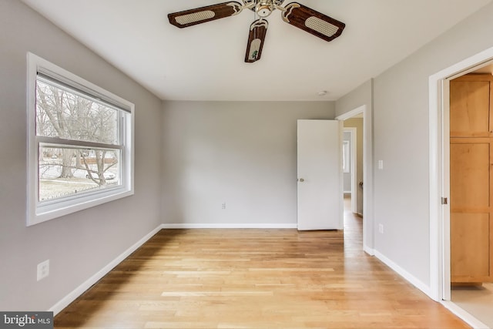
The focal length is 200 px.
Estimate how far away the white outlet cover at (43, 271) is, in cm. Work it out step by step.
Opposite edges: (49, 259), (37, 280)
Physical span ≈ 18.3 cm
Apparent span = sqrt((49 - 37)^2 + (280 - 259)^2) = 24 px
Distance = focal length * physical span / apparent span = 200 * 18.3 / 24 = 152.5 cm
